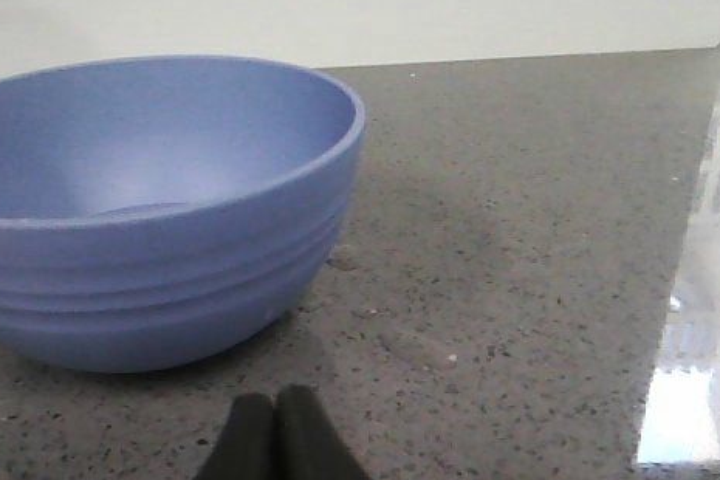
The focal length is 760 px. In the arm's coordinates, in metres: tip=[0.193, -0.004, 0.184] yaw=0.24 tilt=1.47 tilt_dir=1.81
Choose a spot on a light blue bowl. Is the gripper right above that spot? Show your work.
Light blue bowl: pixel (120, 202)
Going straight down, the gripper lands: below the picture
Offset right in the picture: about -0.065 m
Offset up in the picture: about 0.197 m
Picture right, in the arm's axes = (cos(yaw), sin(yaw)) = (cos(0.24), sin(0.24)) = (0.971, 0.238)
Picture up, in the arm's axes = (-sin(yaw), cos(yaw)) = (-0.238, 0.971)
Move = offset right * picture right + offset up * picture up = -0.065 * (0.971, 0.238) + 0.197 * (-0.238, 0.971) = (-0.110, 0.176) m
Goal = tip + move = (0.193, -0.004) + (-0.110, 0.176) = (0.083, 0.172) m
Distance to move = sqrt((-0.110)^2 + 0.176^2) = 0.208 m
Lined up (within 0.02 m)? 0.208 >= 0.02, so no
